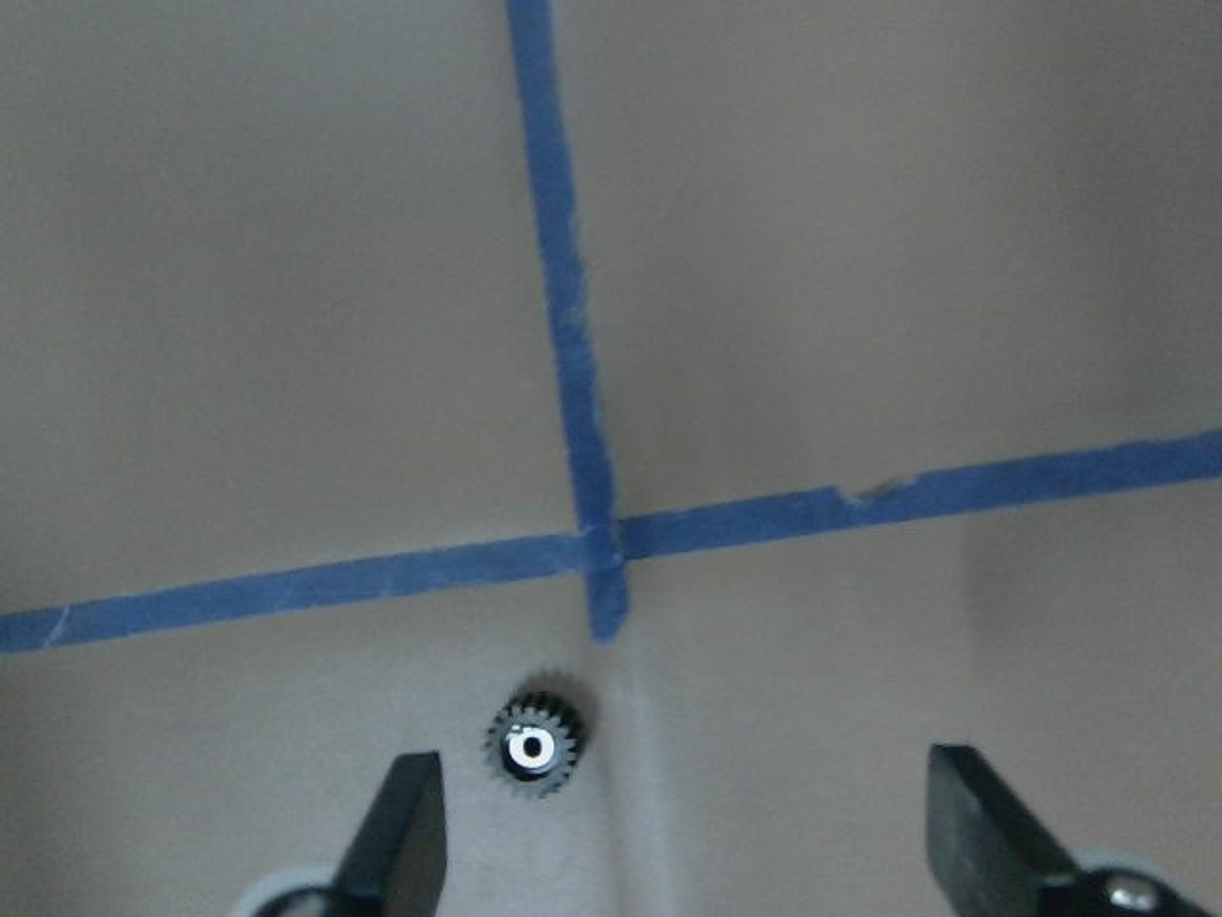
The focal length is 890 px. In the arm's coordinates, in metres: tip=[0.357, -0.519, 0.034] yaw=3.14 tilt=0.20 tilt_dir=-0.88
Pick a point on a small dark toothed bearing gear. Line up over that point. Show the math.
Small dark toothed bearing gear: pixel (537, 734)
Where the gripper would land: (692, 716)
Error right in the picture ≈ -0.036 m
Error up in the picture ≈ -0.004 m
Picture right, in the arm's axes = (cos(yaw), sin(yaw)) = (cos(3.14), sin(3.14)) = (-1.000, 0.002)
Picture up, in the arm's axes = (-sin(yaw), cos(yaw)) = (-0.002, -1.000)
Move = error right · picture right + error up · picture up = -0.036 · (-1.000, 0.002) + (-0.004) · (-0.002, -1.000) = (0.036, 0.004) m
Target = tip + move = (0.357, -0.519) + (0.036, 0.004) = (0.393, -0.515) m
Length of the move = √(0.036² + 0.004²) = 0.036 m
Already lined up (within 0.02 m)? 0.036 ≥ 0.02, so no
